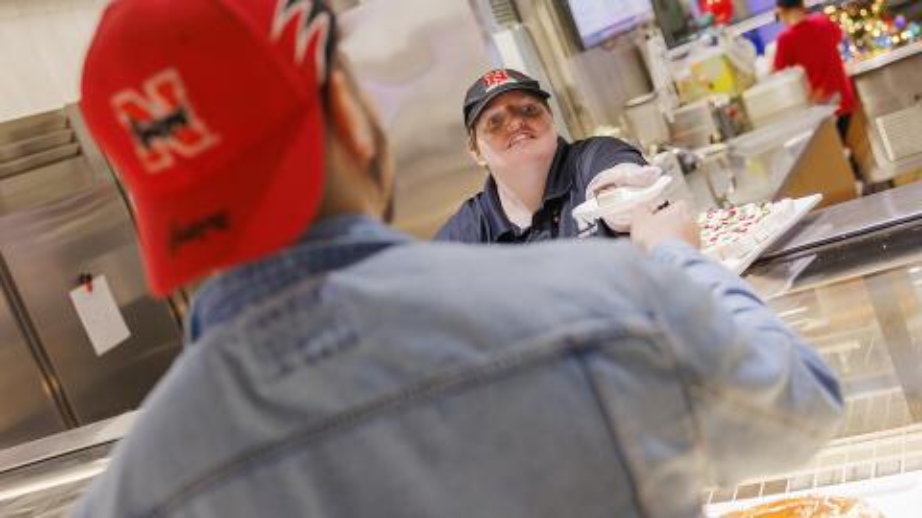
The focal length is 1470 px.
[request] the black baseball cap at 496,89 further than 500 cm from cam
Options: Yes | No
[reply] No
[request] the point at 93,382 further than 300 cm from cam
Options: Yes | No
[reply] Yes
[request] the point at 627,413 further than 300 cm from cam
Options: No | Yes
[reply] No
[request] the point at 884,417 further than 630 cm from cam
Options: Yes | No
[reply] No
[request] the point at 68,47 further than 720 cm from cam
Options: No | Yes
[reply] No
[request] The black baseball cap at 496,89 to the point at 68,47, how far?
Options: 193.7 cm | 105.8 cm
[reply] 193.7 cm
